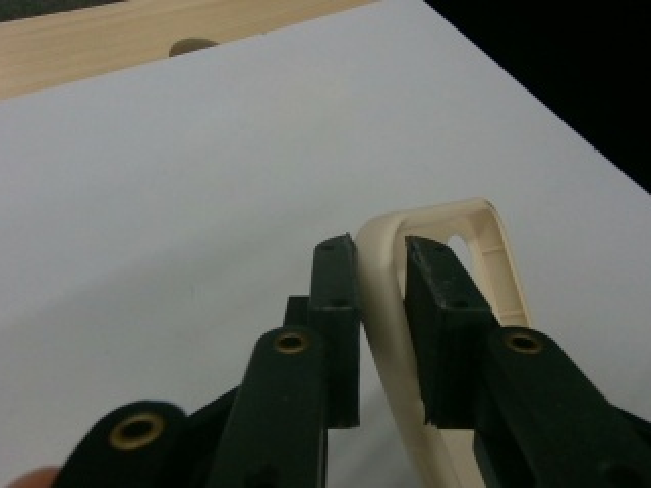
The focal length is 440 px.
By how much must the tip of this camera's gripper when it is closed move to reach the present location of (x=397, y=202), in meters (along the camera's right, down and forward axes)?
(0.036, -0.037, 0.194)

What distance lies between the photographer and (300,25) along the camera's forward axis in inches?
15.25

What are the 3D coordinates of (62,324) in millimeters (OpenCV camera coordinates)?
(-126, 39, 216)

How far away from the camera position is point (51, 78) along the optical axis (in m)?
0.32

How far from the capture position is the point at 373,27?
16.24 inches

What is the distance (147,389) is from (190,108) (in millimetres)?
188

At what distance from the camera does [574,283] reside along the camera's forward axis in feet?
1.01

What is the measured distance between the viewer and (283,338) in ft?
0.24

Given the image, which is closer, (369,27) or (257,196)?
(257,196)

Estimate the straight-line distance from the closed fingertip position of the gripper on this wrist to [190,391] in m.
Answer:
0.14

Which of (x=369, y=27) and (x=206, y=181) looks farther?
(x=369, y=27)

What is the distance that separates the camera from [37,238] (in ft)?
0.77

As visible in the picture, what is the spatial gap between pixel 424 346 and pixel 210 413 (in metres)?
0.04

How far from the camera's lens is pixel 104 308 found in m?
0.23

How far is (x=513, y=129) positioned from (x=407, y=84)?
10.2 cm

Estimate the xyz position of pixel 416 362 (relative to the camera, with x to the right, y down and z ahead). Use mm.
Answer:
(20, 26, 96)

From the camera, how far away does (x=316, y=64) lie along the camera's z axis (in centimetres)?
36.5

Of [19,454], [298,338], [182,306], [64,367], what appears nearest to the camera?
[298,338]

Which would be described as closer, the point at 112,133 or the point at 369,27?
the point at 112,133

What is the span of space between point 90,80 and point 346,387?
0.30 m

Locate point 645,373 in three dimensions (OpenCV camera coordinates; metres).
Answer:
(0.214, 0.086, 0.283)

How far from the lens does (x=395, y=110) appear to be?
358mm

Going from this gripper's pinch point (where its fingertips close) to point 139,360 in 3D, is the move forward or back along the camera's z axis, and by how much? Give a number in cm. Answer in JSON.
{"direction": "forward", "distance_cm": 10.3}

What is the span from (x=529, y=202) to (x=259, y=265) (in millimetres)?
220

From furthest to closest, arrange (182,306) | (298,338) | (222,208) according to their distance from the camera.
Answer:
1. (222,208)
2. (182,306)
3. (298,338)

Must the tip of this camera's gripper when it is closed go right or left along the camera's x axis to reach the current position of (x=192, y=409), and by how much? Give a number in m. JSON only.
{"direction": "left", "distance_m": 0.077}

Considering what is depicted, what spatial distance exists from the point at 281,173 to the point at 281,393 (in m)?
0.25
